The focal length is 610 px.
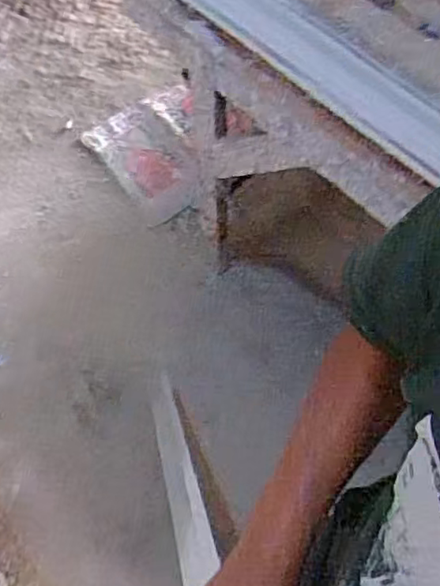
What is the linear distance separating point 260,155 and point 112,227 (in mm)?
816

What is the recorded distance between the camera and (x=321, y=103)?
3.094ft

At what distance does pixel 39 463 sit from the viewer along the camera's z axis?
153.3 cm

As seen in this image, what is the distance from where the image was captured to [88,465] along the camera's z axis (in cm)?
155.3

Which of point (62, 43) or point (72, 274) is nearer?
point (72, 274)

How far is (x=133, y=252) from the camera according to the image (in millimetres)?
1797

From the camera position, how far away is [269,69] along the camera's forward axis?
996mm

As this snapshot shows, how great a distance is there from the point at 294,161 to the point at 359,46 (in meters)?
0.22

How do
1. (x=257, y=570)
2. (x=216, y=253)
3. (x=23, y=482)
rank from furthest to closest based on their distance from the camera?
1. (x=216, y=253)
2. (x=23, y=482)
3. (x=257, y=570)

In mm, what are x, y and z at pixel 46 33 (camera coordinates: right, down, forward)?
(-635, -948, 2156)

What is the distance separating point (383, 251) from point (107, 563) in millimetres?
1325

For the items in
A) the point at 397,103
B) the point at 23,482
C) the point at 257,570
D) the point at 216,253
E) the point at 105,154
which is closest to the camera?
the point at 257,570

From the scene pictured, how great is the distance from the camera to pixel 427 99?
38.17 inches

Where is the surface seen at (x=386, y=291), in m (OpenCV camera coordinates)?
(0.108, -0.002, 0.398)

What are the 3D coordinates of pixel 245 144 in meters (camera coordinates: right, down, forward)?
(0.048, -0.281, 1.131)

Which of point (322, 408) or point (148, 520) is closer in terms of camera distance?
point (322, 408)

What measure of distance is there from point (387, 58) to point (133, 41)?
1.33 metres

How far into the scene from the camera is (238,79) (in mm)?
1043

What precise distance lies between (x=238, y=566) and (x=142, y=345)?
3.806 feet

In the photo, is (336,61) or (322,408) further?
(336,61)

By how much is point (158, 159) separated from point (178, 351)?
25.73 inches

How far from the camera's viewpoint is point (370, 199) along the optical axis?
97.9cm

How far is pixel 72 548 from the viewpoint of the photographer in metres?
1.48
